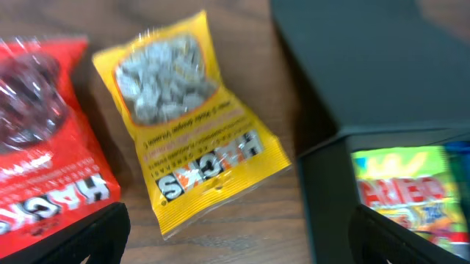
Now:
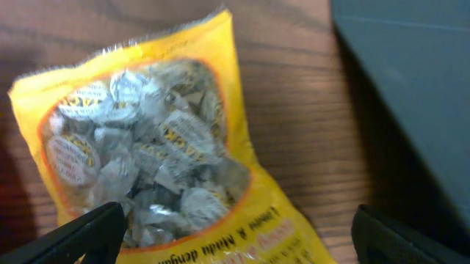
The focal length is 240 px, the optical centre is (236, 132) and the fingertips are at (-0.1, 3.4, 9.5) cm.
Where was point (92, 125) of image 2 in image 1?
[136, 70]
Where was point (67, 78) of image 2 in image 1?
[121, 51]
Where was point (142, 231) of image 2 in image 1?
[164, 114]
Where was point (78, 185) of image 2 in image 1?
[132, 98]
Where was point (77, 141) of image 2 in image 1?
[130, 78]
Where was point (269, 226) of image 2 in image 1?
[227, 108]
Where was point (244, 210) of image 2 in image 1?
[213, 101]
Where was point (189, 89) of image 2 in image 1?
[185, 50]
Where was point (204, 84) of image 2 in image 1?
[193, 48]
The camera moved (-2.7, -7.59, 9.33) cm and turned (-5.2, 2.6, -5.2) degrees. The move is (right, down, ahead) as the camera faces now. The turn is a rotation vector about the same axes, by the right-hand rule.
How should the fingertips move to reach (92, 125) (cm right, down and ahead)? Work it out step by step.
In image 1: (136, 70)
Lens distortion: small
Without the rotation = (136, 70) rotated by (5.2, -2.6, 5.2) degrees = (127, 35)
Disparity in y = 35 - 125 = -90 px
Pixels from centre = 35 - 132 = -97 px
Depth = (focal length * move down - pixels from centre * move ahead) / disparity = (240 * (-7.59) - (-97) * 9.33) / (-90) = (-1821.6 - (-905.01)) / (-90) = -916.59 / (-90) = 10.2 cm
Right of the camera = (x - centre x) * depth / focal length = (92 - 236) * 10.2 / 240 = -6.1 cm
Down from the camera = (y - centre y) * depth / focal length = (125 - 132) * 10.2 / 240 = -0.3 cm
From the fingertips = (right, down, depth) - fingertips = (-6.1, -0.3, 10.2) - (-0.1, 3.4, 9.5) = (-6.0, -3.7, 0.7) cm
Between the fingers? no
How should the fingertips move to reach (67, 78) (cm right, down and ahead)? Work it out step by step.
In image 1: (121, 51)
Lens distortion: small
Without the rotation = (121, 51) rotated by (5.2, -2.6, 5.2) degrees = (112, 12)
Disparity in y = 12 - 78 = -66 px
Pixels from centre = 12 - 132 = -120 px
Depth = (focal length * move down - pixels from centre * move ahead) / disparity = (240 * (-7.59) - (-120) * 9.33) / (-66) = (-1821.6 - (-1119.6)) / (-66) = -702 / (-66) = 10.6 cm
Right of the camera = (x - centre x) * depth / focal length = (67 - 236) * 10.6 / 240 = -7.5 cm
Down from the camera = (y - centre y) * depth / focal length = (78 - 132) * 10.6 / 240 = -2.4 cm
From the fingertips = (right, down, depth) - fingertips = (-7.5, -2.4, 10.6) - (-0.1, 3.4, 9.5) = (-7.4, -5.8, 1.1) cm
Between the fingers? no
